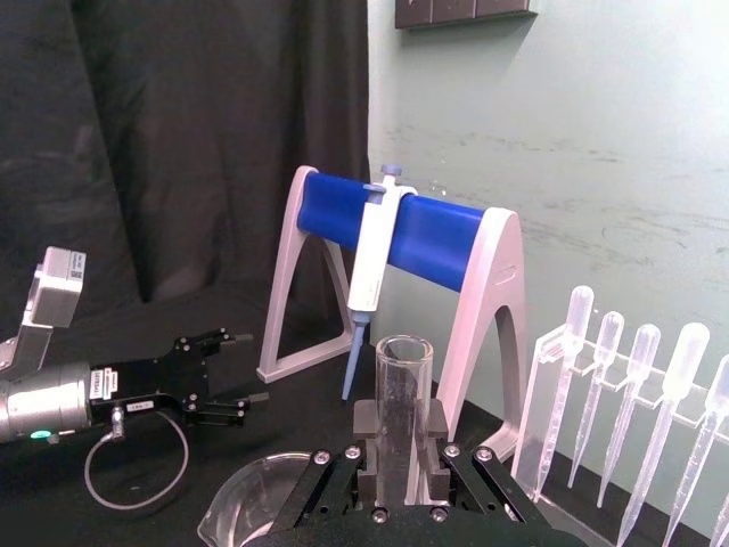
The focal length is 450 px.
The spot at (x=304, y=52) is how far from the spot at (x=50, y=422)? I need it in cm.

Approximately 71.7 centimetres

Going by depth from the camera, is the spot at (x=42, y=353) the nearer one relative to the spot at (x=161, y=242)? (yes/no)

Yes

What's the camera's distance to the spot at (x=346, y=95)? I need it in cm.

Approximately 87.8 centimetres

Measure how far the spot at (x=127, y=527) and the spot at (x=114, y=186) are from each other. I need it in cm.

Approximately 52.3 centimetres

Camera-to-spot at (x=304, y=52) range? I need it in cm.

Approximately 82.3 centimetres

